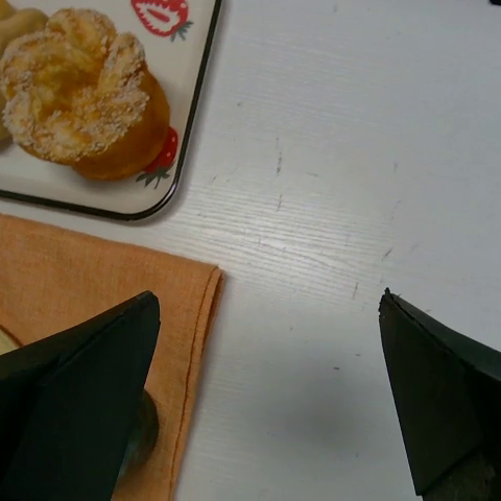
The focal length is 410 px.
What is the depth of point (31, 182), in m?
0.379
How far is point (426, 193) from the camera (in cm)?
36.3
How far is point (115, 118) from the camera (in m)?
0.302
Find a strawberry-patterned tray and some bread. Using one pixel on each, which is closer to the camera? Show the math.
Strawberry-patterned tray: at (173, 28), depth ≈ 38.7 cm
Bread: at (88, 109), depth ≈ 30.5 cm
Comparison: 30.5 < 38.7
Answer: bread
